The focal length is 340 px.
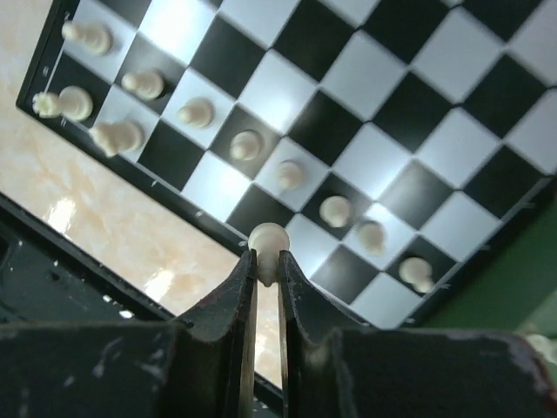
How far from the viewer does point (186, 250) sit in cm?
23.5

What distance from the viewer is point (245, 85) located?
180mm

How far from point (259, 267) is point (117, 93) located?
0.13 m

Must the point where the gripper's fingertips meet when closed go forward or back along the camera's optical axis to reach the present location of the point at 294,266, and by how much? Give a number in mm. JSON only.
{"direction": "back", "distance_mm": 28}

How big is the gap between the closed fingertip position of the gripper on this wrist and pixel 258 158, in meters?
0.07

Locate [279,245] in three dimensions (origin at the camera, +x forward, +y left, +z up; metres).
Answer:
(0.160, -0.001, -0.016)

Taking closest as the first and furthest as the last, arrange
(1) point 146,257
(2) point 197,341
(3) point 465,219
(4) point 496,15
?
(2) point 197,341, (4) point 496,15, (3) point 465,219, (1) point 146,257

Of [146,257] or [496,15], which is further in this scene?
[146,257]

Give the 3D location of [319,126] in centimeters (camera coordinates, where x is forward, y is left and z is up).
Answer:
(18.3, -2.2, 4.6)

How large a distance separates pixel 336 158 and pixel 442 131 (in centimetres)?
5.6

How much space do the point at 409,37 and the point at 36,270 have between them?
0.29 metres

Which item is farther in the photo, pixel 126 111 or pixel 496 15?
pixel 126 111

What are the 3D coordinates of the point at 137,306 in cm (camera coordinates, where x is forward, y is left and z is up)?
(25.5, 10.6, -7.1)

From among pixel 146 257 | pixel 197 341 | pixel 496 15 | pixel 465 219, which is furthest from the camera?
pixel 146 257

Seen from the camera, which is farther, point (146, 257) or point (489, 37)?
point (146, 257)

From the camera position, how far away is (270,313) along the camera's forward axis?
0.24 m

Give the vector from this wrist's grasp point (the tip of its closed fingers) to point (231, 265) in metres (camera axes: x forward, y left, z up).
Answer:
(0.085, 0.029, -0.016)

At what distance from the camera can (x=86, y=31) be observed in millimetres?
166

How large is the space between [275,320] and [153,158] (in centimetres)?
13.8

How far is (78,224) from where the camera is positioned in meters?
0.24

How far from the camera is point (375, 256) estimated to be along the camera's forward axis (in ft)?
0.67

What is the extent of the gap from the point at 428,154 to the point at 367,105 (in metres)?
0.04

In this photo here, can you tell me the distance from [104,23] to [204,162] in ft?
0.29

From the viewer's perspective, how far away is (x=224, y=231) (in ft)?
0.68

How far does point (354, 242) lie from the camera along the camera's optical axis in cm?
20.2

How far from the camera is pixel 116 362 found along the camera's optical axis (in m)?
0.03

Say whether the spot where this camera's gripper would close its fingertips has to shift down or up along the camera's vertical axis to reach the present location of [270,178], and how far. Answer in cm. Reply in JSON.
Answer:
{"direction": "up", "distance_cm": 3.9}
